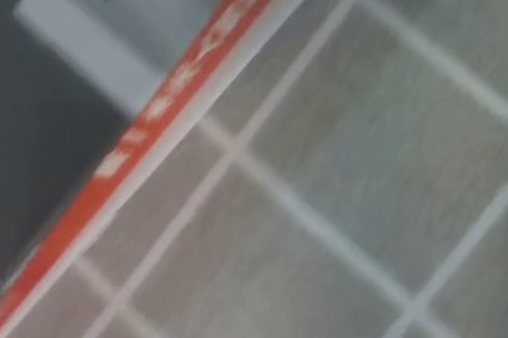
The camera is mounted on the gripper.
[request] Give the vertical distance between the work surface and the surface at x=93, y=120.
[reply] Its height is 0.020 metres.
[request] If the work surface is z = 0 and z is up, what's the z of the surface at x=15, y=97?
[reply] Its height is 0.020 metres.
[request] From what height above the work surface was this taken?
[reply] It's 0.177 metres up.
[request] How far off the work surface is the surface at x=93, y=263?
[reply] Its height is 0.000 metres.
